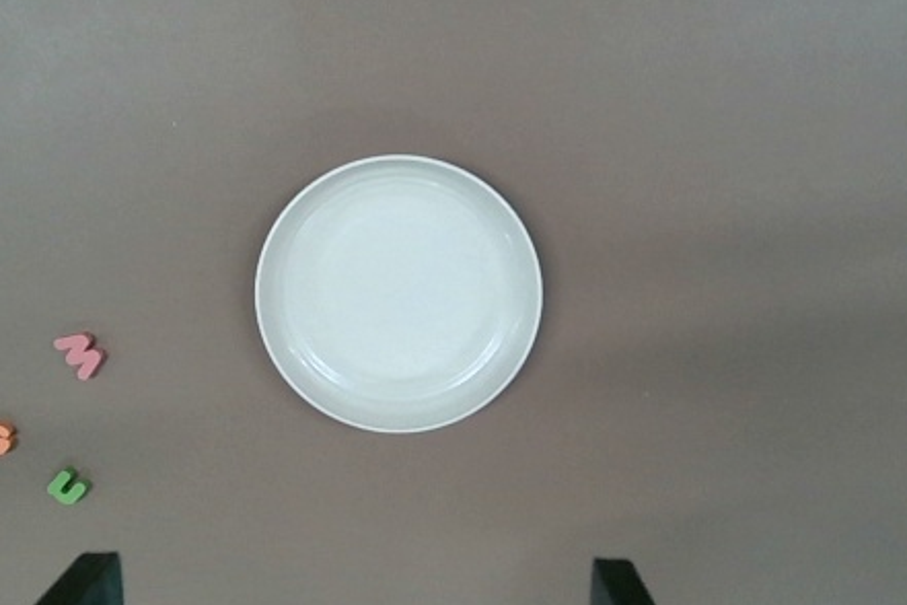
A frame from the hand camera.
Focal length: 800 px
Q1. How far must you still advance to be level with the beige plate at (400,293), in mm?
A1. 411 mm

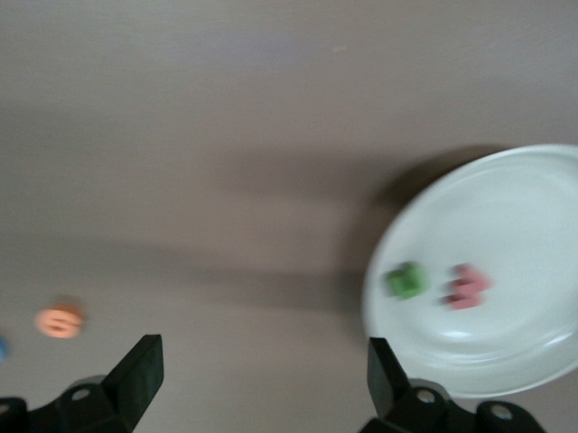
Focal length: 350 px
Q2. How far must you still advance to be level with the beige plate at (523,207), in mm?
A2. 84 mm

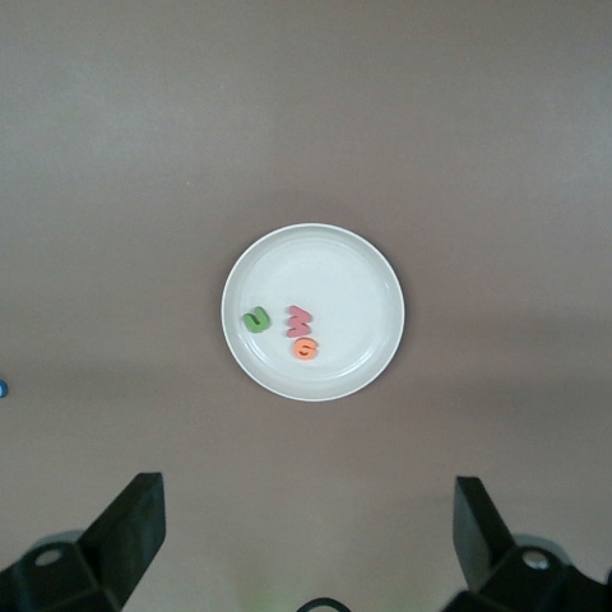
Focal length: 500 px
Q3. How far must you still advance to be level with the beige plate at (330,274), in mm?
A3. 392 mm

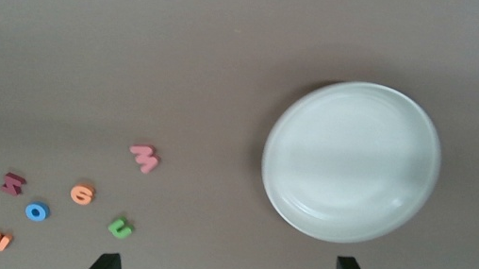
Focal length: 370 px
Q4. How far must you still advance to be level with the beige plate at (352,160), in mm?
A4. 268 mm

